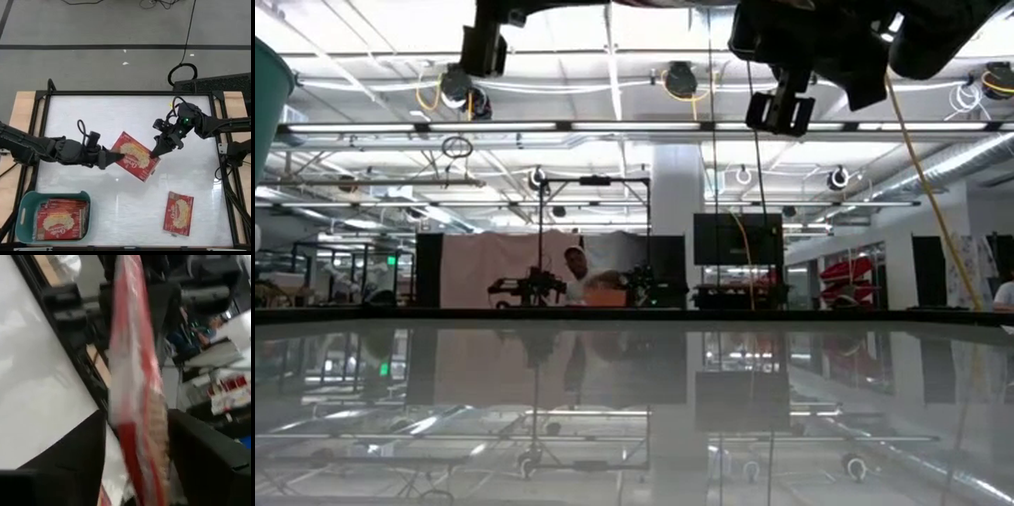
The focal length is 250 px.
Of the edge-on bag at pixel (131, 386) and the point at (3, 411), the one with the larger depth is the point at (3, 411).
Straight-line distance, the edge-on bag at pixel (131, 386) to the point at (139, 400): 0.6 centimetres.
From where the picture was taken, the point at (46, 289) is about 22.4 centimetres away.
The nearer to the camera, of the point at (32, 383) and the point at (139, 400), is the point at (139, 400).
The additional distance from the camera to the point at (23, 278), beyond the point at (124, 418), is 45.3 centimetres.
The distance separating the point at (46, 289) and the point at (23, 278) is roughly 38.8 centimetres.
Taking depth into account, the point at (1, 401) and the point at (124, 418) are 33.4 centimetres apart.
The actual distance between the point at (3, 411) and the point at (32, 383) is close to 9.0 centimetres.
